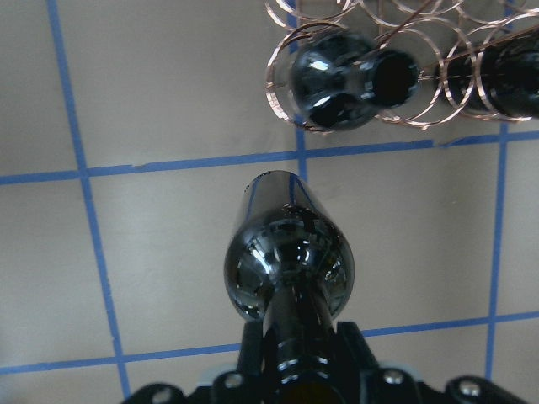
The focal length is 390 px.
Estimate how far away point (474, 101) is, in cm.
36.2
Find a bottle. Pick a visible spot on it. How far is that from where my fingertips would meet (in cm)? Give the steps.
Where the fingertips would meet: at (300, 345), depth ≈ 16.0 cm
Bottle: at (345, 79), depth ≈ 22.2 cm
Ahead = object depth - fingertip depth = 22.2 - 16.0 = 6.2 cm
Right of the fingertips ≈ 3.0 cm
Down from the fingertips ≈ -12.9 cm
Total distance = sqrt(ahead^2 + right^2 + down^2) = sqrt(6.2^2 + 3.0^2 + (-12.9)^2) = 14.6 cm
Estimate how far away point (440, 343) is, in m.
0.514
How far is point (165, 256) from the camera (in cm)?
46.0
